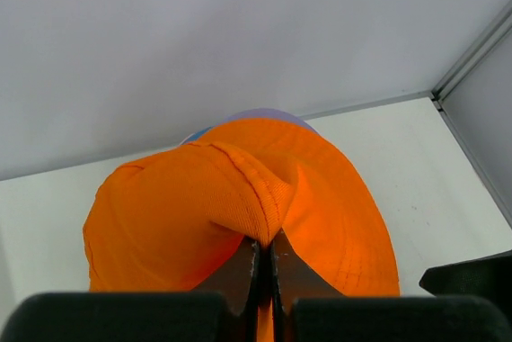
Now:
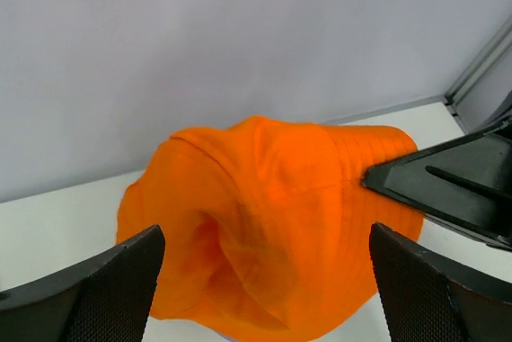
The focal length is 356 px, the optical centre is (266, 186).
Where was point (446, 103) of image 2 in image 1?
[433, 99]
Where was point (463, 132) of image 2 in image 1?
[447, 127]
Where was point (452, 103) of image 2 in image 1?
[438, 98]
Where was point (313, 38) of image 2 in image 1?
[311, 30]
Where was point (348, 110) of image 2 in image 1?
[340, 101]
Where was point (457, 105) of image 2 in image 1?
[443, 101]
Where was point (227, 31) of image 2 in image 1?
[230, 21]
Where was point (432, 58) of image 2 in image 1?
[421, 55]
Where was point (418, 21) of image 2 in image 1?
[409, 18]
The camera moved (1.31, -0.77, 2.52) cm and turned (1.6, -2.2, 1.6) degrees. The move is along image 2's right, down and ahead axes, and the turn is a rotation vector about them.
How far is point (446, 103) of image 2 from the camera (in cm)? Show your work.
In image 1: (433, 99)
Lens distortion: small
Corrected for the turn = (433, 99) rotated by (-1.6, 2.2, -1.6) degrees = (446, 103)
Shift in x = 446 - 446 = 0 px, too small to triangulate
Estimated depth ≈ 77.0 cm
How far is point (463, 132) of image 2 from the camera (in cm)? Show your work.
In image 1: (447, 127)
Lens distortion: small
Corrected for the turn = (447, 127) rotated by (-1.6, 2.2, -1.6) degrees = (462, 131)
Shift in x = 462 - 463 = -1 px, too small to triangulate
Estimated depth ≈ 71.5 cm
